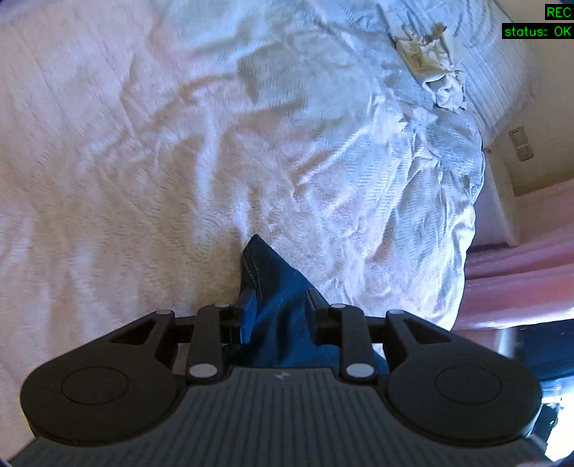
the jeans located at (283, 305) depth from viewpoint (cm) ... 16.4
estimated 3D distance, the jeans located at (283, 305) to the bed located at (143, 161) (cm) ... 14.6
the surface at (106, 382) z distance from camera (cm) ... 4.7
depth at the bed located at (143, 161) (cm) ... 17.7
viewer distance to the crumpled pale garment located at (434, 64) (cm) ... 41.2
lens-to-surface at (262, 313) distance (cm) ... 16.1
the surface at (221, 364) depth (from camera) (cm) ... 6.2
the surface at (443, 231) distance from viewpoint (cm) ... 32.6
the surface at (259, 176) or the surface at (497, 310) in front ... surface at (259, 176)
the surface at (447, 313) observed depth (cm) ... 29.9
